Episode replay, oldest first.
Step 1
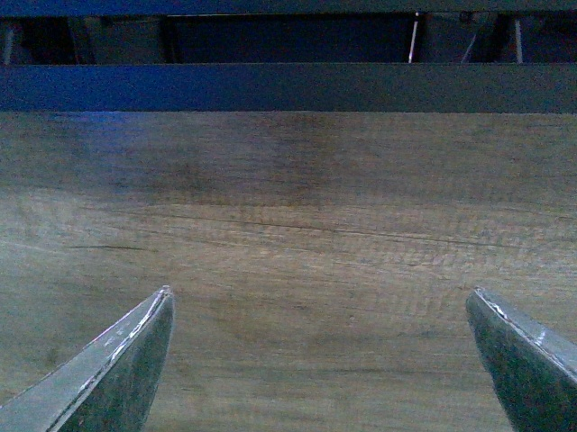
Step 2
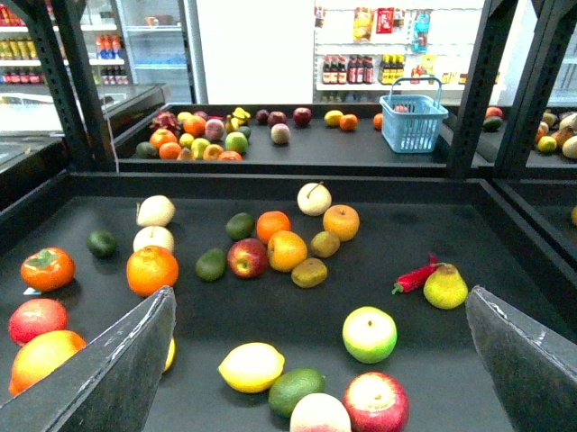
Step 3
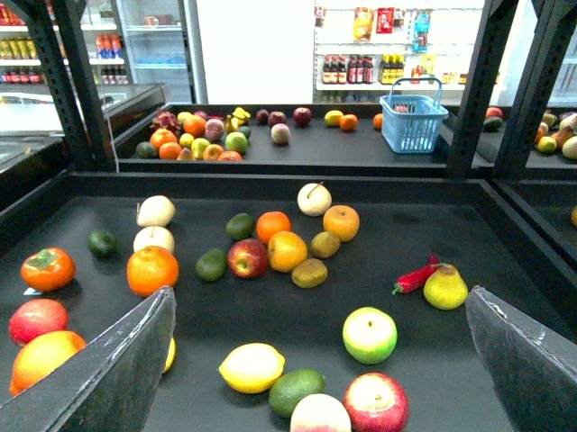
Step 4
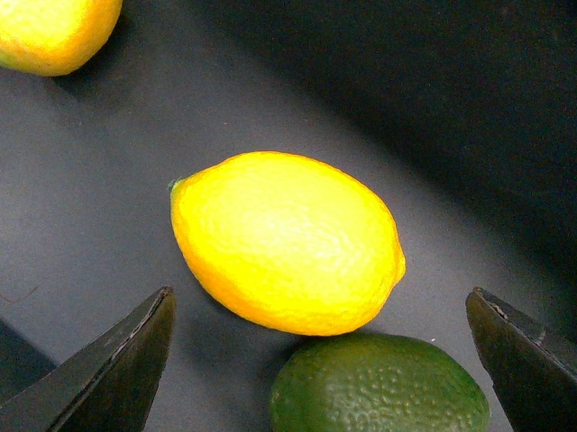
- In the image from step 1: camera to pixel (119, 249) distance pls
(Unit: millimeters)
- Maybe 288mm.
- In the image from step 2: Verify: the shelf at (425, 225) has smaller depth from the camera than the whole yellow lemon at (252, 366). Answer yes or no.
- no
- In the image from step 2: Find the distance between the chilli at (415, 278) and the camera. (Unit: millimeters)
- Somewhere near 696mm.
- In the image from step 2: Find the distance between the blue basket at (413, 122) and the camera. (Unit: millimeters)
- 1306mm.
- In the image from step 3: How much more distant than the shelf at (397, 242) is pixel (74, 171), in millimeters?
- 192mm, approximately.
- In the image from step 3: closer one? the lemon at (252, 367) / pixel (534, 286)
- The lemon at (252, 367) is in front.
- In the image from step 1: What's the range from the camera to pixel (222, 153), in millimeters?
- Depth: 242mm.
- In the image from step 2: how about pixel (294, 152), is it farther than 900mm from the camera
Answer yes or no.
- yes
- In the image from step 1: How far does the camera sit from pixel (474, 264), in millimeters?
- Pixel (474, 264) sits about 268mm away.
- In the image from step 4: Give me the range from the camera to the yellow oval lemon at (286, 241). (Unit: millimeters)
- Roughly 116mm.
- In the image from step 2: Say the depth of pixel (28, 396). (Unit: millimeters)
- Somewhere near 62mm.
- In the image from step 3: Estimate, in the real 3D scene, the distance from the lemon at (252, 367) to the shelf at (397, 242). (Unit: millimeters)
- Roughly 486mm in a straight line.
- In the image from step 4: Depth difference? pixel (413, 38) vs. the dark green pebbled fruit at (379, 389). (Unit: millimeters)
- It's 75mm deeper.
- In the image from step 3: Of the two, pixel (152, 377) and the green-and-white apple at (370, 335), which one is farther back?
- The green-and-white apple at (370, 335), I'd say.
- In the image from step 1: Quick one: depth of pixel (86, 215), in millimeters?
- Close to 275mm.
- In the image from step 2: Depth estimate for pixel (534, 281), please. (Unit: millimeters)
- About 721mm.
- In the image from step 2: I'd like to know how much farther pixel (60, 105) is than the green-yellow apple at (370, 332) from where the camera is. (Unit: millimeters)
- Looks like 397mm.
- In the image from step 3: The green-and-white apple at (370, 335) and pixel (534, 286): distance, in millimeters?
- It's about 410mm.
